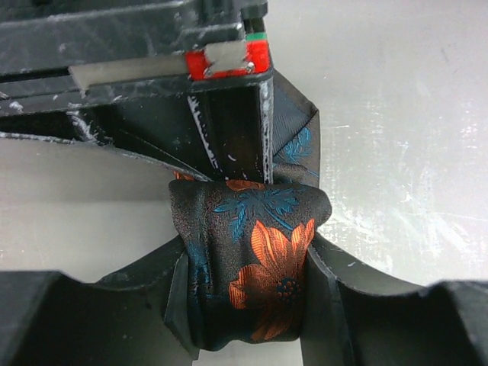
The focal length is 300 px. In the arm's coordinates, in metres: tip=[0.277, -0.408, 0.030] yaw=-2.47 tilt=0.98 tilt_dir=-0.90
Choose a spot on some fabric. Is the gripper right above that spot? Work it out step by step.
Fabric: at (246, 232)
Spot straight below the gripper: (249, 221)
Offset right in the picture ≈ 0.000 m
Offset up in the picture ≈ -0.004 m
Picture right, in the arm's axes = (cos(yaw), sin(yaw)) = (cos(-2.47), sin(-2.47)) = (-0.783, -0.622)
Picture up, in the arm's axes = (-sin(yaw), cos(yaw)) = (0.622, -0.783)
Move = offset right · picture right + offset up · picture up = 0.000 · (-0.783, -0.622) + (-0.004) · (0.622, -0.783) = (-0.002, 0.003) m
Goal = tip + move = (0.277, -0.408) + (-0.002, 0.003) = (0.275, -0.405) m
Length of the move = √((-0.002)² + 0.003²) = 0.004 m
Lined up (within 0.02 m)? 0.004 < 0.02, so yes
